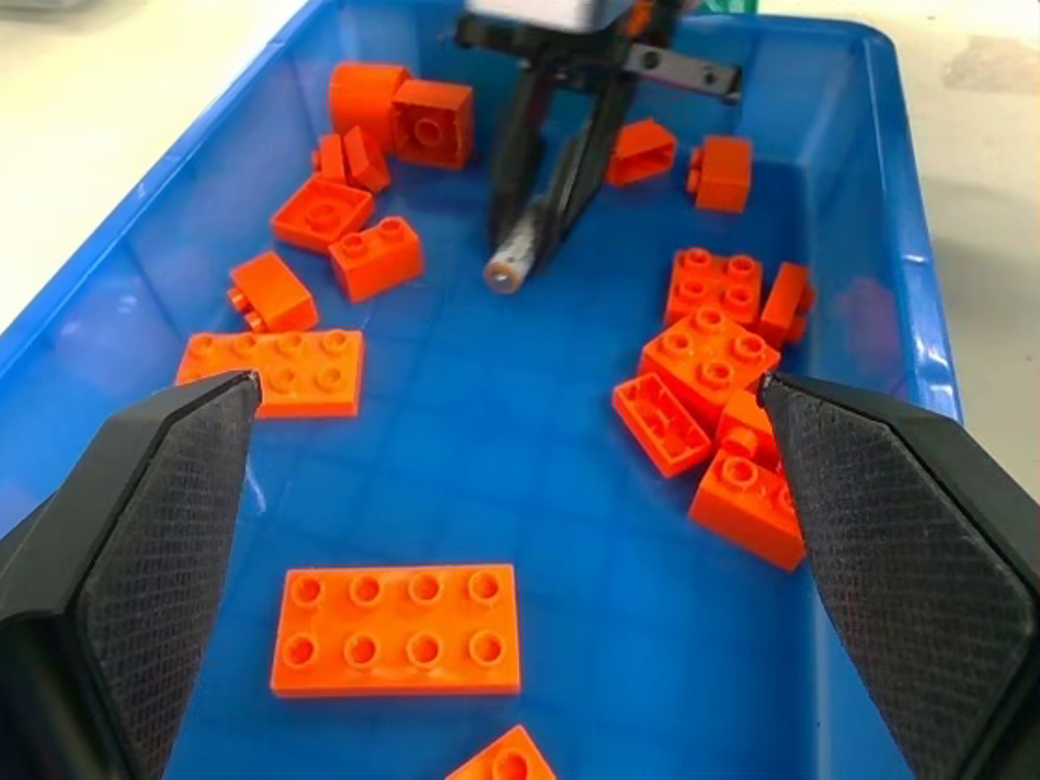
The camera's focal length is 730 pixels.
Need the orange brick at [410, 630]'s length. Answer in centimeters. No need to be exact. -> 6 cm
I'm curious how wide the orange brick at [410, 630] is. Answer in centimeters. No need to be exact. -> 3 cm
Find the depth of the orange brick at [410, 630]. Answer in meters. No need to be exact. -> 0.18 m
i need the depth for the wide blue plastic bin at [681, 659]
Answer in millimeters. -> 184 mm
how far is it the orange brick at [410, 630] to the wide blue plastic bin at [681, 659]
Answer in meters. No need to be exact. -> 0.07 m
